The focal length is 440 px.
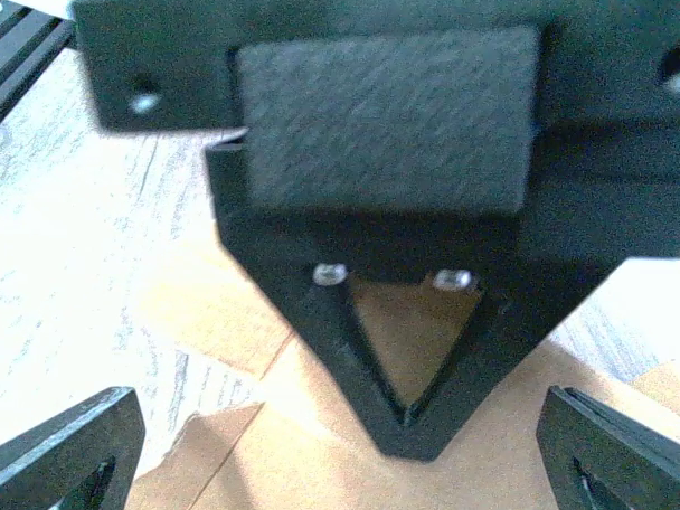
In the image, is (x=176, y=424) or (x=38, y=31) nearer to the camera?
(x=176, y=424)

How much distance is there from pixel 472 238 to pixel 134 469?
0.279 feet

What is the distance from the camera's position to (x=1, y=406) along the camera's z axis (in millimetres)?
231

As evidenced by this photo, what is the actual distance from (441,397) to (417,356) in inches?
0.48

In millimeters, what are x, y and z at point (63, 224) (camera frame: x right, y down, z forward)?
(-206, -23, 318)

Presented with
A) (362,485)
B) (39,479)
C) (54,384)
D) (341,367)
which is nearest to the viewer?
(39,479)

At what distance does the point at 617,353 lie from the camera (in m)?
0.484

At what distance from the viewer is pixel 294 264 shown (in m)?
0.078

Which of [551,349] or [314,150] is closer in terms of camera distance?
[314,150]

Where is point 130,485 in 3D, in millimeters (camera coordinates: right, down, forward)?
(-45, 49, 91)

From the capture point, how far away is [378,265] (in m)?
0.072

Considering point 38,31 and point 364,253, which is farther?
point 38,31

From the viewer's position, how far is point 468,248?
0.066 metres

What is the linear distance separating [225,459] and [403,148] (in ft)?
0.371

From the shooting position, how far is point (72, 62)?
0.446 metres

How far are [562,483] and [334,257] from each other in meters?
0.070

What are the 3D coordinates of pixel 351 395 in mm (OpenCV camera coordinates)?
(3, 33, 103)

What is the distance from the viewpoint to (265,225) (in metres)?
0.073

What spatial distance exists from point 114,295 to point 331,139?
303mm

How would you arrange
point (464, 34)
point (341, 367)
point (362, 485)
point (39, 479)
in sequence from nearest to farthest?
1. point (464, 34)
2. point (39, 479)
3. point (341, 367)
4. point (362, 485)

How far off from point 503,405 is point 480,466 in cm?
2.0

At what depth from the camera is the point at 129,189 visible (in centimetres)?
36.4

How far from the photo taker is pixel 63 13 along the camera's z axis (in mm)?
490
